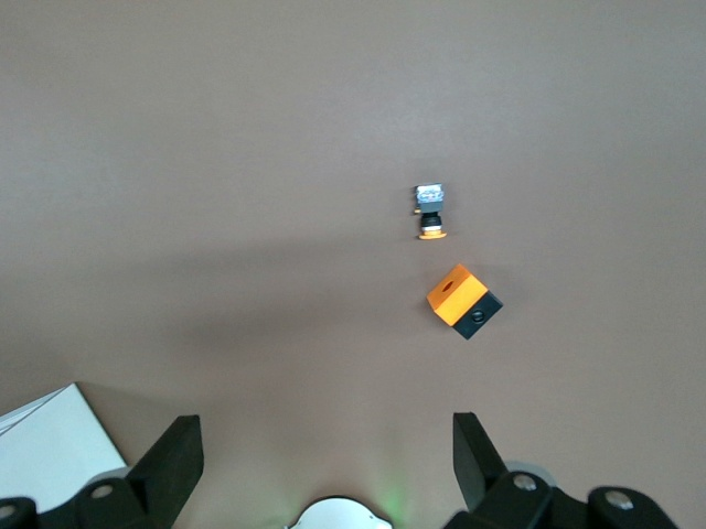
Prompt: Is the block near x=459, y=300 leftwards compared to the claw?
Response: No

Prompt: What forward advance puts the fingertips level with the block near x=459, y=300 (inches)?
Response: About 16 inches.

